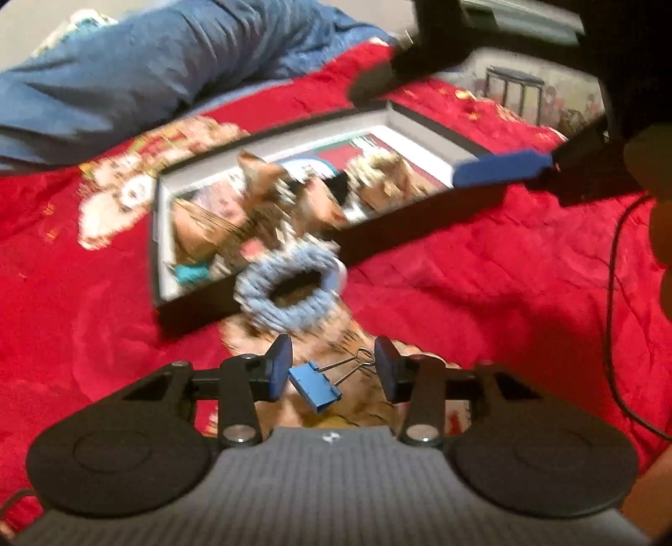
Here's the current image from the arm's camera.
[request] Compute the depth of the spot at pixel 447,143 in camera coordinates.
a) 7.7 cm
b) 12.3 cm
c) 19.8 cm
d) 31.8 cm
[reply] d
[request] Depth ordering question: the spot at pixel 293,436 in front of the spot at pixel 482,94 relative to the camera?
a) Yes
b) No
[reply] a
[request] how far away is the spot at pixel 314,206 from the camera in this shot
a) 21.0 cm
b) 38.6 cm
[reply] a
[request] Need the farther of the spot at pixel 192,117 and the spot at pixel 137,271 from the camera.
a) the spot at pixel 137,271
b) the spot at pixel 192,117
[reply] b
[request] Is the spot at pixel 472,315 less than 9 cm away from where the picture was taken?
a) No
b) Yes
[reply] a
